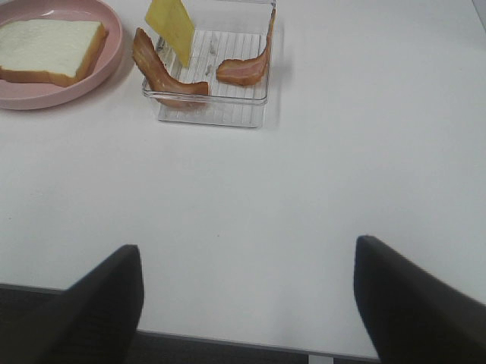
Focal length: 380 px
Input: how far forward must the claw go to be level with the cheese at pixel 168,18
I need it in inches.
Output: 15.2
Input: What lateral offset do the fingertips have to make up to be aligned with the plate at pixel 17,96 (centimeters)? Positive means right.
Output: -25.3
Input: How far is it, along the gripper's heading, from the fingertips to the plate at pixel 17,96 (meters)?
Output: 0.348
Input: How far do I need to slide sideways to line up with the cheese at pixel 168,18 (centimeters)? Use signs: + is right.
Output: -8.0
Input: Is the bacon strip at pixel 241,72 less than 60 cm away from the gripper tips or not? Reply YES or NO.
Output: YES
